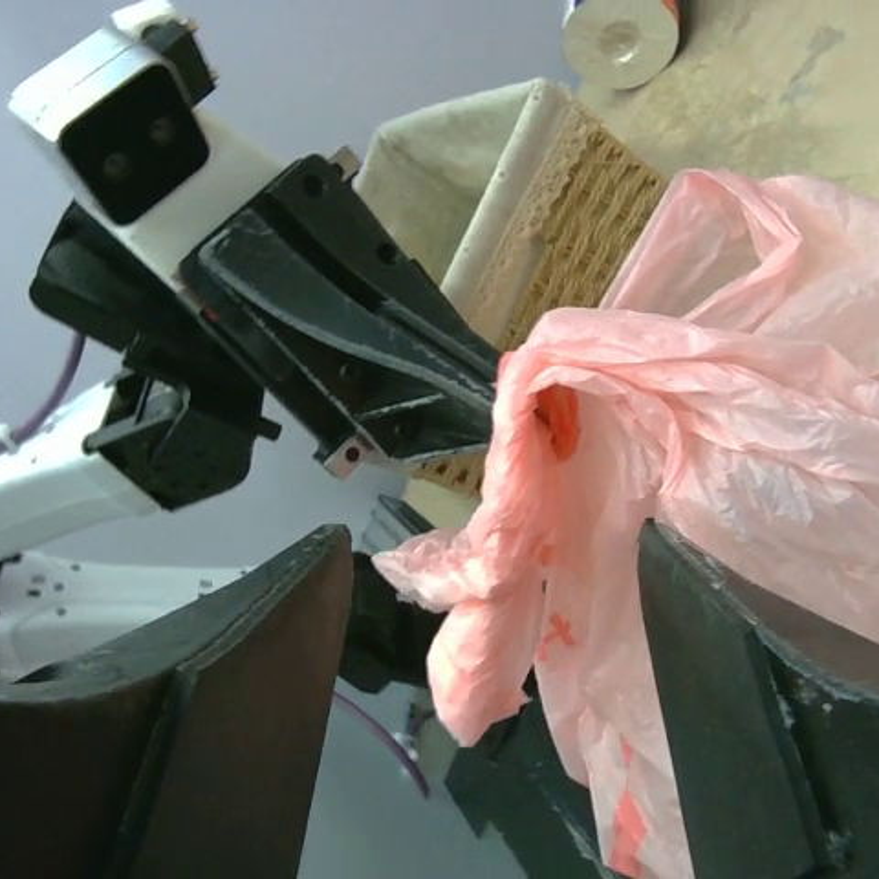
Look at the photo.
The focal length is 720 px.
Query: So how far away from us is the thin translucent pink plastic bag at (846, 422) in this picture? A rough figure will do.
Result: From the lens, the thin translucent pink plastic bag is about 14 cm away.
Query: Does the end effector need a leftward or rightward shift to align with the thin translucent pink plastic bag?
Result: From the hand's current position, the thin translucent pink plastic bag is to the right.
